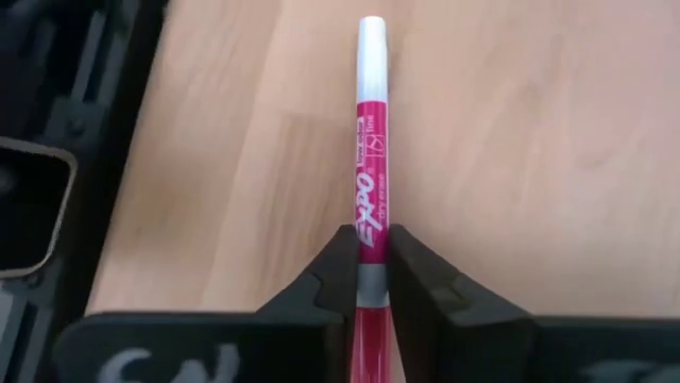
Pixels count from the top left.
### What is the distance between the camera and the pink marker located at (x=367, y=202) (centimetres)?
Close to 10.6 cm.

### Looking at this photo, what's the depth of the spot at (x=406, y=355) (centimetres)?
It's roughly 8.5 cm from the lens.

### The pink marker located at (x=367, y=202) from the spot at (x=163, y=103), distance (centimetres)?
Around 9.4 cm.

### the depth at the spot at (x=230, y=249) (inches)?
It's about 5.1 in away.

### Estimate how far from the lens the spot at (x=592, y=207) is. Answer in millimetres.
Depth: 111 mm.

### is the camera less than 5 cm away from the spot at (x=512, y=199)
No.

